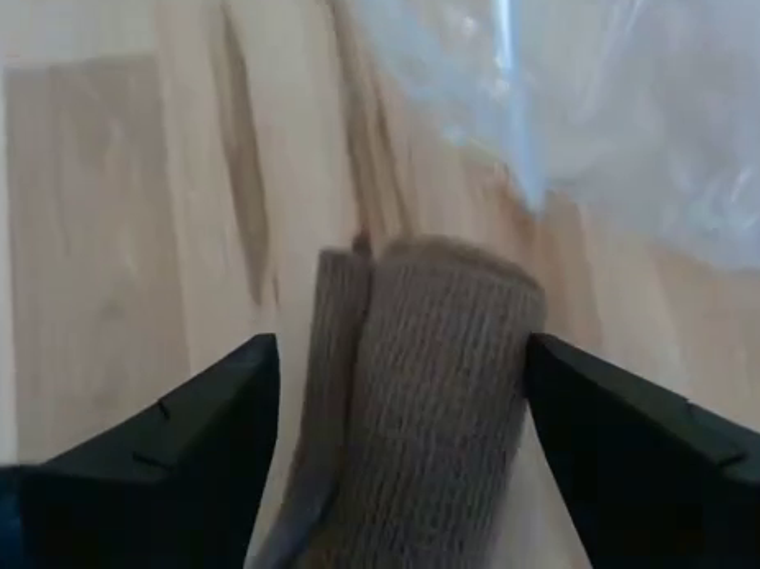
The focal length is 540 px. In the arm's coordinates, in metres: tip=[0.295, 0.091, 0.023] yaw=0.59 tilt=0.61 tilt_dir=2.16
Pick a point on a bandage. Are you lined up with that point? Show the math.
Bandage: pixel (422, 387)
Going straight down, the gripper lands at: (412, 362)
Error right in the image ≈ 0.002 m
Error up in the image ≈ -0.005 m
Image right, in the arm's axes = (cos(yaw), sin(yaw)) = (cos(0.59), sin(0.59)) = (0.831, 0.556)
Image up, in the arm's axes = (-sin(yaw), cos(yaw)) = (-0.556, 0.831)
Move = error right × image right + error up × image up = 0.002 × (0.831, 0.556) + (-0.005) × (-0.556, 0.831) = (0.004, -0.003) m
Goal = tip + move = (0.295, 0.091) + (0.004, -0.003) = (0.299, 0.088) m
Distance to move = √(0.004² + (-0.003)²) = 0.005 m
Lined up (within 0.02 m)? 0.005 < 0.02, so yes
